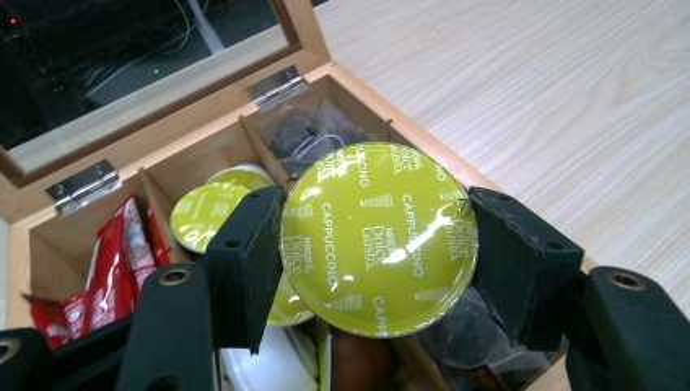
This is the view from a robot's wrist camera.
Say whether pixel <20, 240> sits closer to the lens than pixel <615, 276> does. No.
Is the gap between the camera and pixel <606, 132> smaller than 19 centimeters? No.
Estimate the camera's range to pixel <576, 282>. Use a full sentence. From the viewpoint of this photo, pixel <576, 282> is 7.0 centimeters away.
how far away is pixel <131, 137> from the camera in this shot
Use a full sentence. The z-distance from the camera to pixel <131, 137> is 21.9 centimeters.
